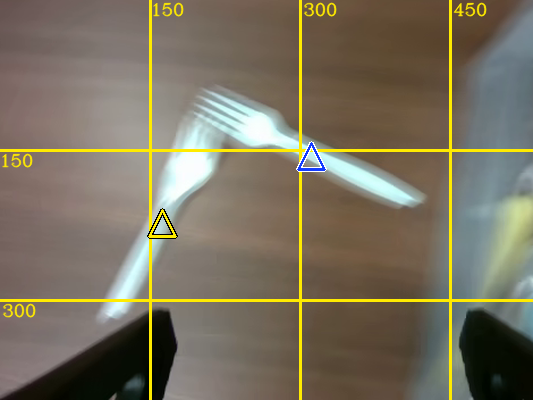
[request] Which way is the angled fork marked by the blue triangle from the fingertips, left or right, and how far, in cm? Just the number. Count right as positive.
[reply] -0.8
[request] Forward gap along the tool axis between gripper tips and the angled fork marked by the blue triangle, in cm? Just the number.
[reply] 20.2
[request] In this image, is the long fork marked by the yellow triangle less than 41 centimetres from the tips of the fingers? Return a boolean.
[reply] true
